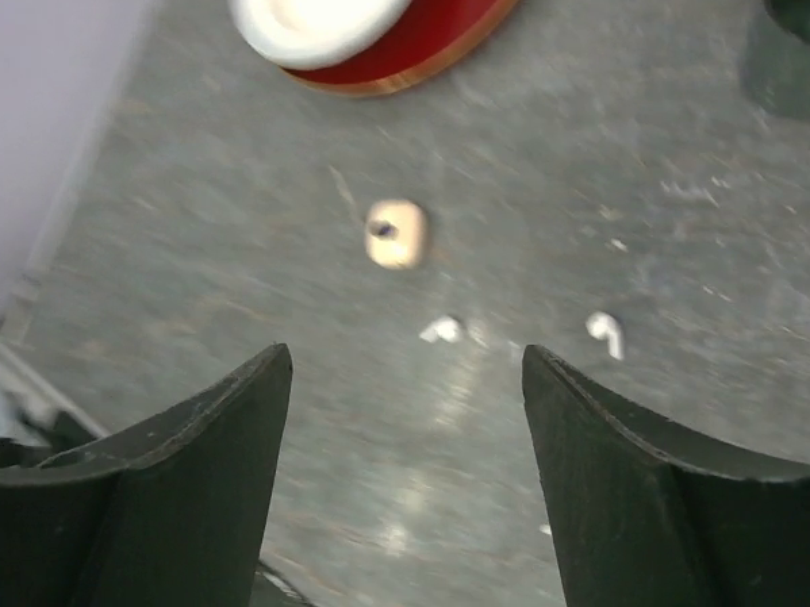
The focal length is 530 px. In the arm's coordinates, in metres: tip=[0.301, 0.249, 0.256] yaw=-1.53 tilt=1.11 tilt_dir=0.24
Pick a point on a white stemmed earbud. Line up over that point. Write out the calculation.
White stemmed earbud: at (602, 325)
Going straight down, the gripper lands at: (541, 379)
Gap right in the image ≈ 0.044 m
Gap up in the image ≈ 0.035 m
Image right, in the arm's axes = (cos(yaw), sin(yaw)) = (cos(-1.53), sin(-1.53)) = (0.041, -0.999)
Image up, in the arm's axes = (-sin(yaw), cos(yaw)) = (0.999, 0.041)
Move = gap right * image right + gap up * image up = 0.044 * (0.041, -0.999) + 0.035 * (0.999, 0.041) = (0.037, -0.043) m
New position = tip + move = (0.301, 0.249) + (0.037, -0.043) = (0.338, 0.206) m
Length of the move = sqrt(0.037^2 + (-0.043)^2) = 0.057 m
Lined up to begin with (within 0.02 m)? 0.057 >= 0.02, so no
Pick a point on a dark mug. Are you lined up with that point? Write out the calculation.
Dark mug: at (795, 61)
Going straight down, the gripper lands at: (541, 379)
Gap right in the image ≈ 0.159 m
Gap up in the image ≈ 0.167 m
Image right, in the arm's axes = (cos(yaw), sin(yaw)) = (cos(-1.53), sin(-1.53)) = (0.041, -0.999)
Image up, in the arm's axes = (-sin(yaw), cos(yaw)) = (0.999, 0.041)
Move = gap right * image right + gap up * image up = 0.159 * (0.041, -0.999) + 0.167 * (0.999, 0.041) = (0.173, -0.152) m
New position = tip + move = (0.301, 0.249) + (0.173, -0.152) = (0.474, 0.097) m
Length of the move = sqrt(0.173^2 + (-0.152)^2) = 0.230 m
Lined up (within 0.02 m)? 0.230 >= 0.02, so no
